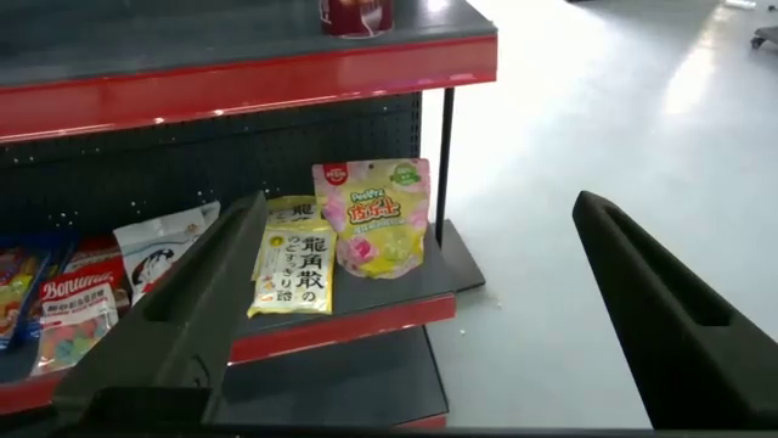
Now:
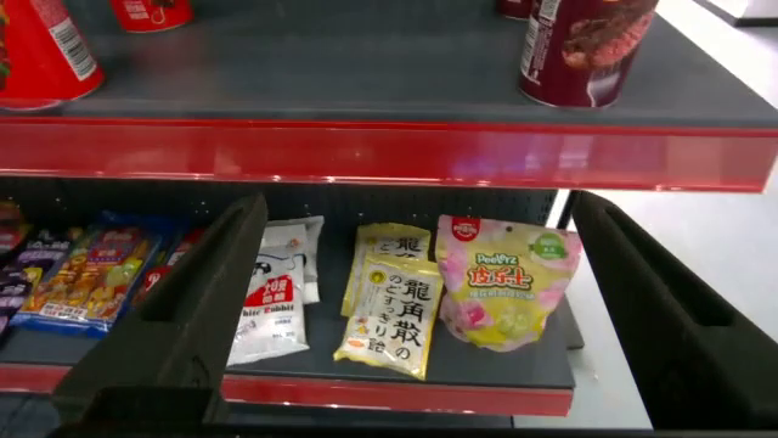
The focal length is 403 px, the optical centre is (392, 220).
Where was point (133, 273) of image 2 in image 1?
[24, 289]
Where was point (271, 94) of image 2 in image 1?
[121, 57]
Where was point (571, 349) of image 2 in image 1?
[475, 287]
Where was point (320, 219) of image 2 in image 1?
[216, 204]
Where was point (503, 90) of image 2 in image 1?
[310, 33]
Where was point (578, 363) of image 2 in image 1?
[481, 295]
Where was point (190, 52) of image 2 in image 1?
[38, 38]
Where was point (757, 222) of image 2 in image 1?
[601, 154]
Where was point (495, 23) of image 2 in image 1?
out of view
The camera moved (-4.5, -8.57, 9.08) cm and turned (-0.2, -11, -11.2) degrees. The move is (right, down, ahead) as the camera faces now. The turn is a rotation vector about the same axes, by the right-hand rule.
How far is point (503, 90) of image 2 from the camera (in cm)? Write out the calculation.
Same point in image 1: (310, 33)
Lens distortion: small
With the camera's turn undone = (310, 33) rotated by (0.2, 11, 11.2) degrees = (425, 29)
Disparity in x = 425 - 503 = -78 px
Pixels from centre = 425 - 392 = 33 px
Depth = (focal length × move right - pixels from centre × move ahead) / disparity = (403 × (-4.5) - 33 × 9.08) / (-78) = (-1813.5 - 299.64) / (-78) = -2113.14 / (-78) = 27.1 cm
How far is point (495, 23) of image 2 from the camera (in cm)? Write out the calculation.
Same point in image 1: out of view, so can't triangulate
Estimated depth ≈ 36.4 cm
